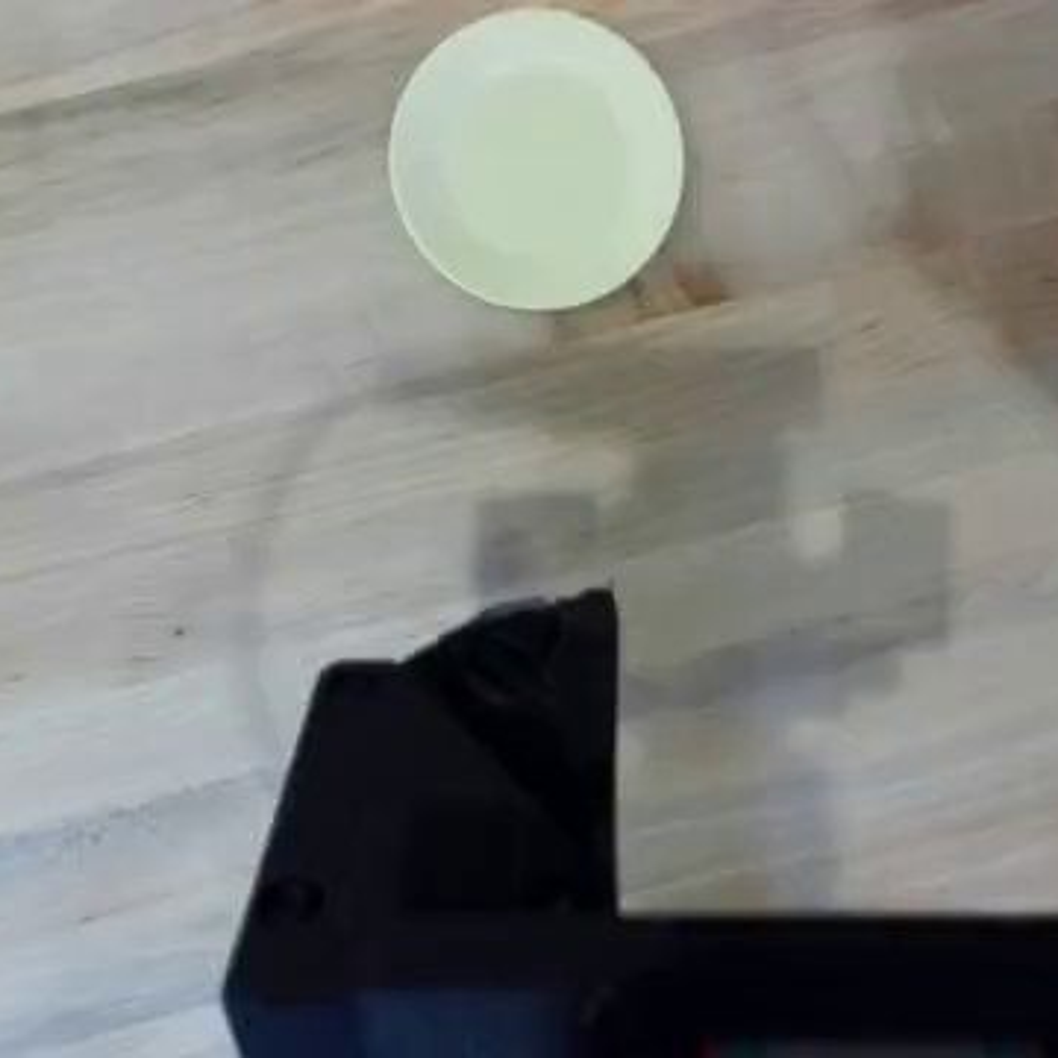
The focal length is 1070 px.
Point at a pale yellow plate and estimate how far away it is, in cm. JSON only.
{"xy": [539, 142], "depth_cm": 42.2}
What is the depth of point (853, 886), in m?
0.457
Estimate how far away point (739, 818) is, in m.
0.452
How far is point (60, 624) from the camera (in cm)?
43.3
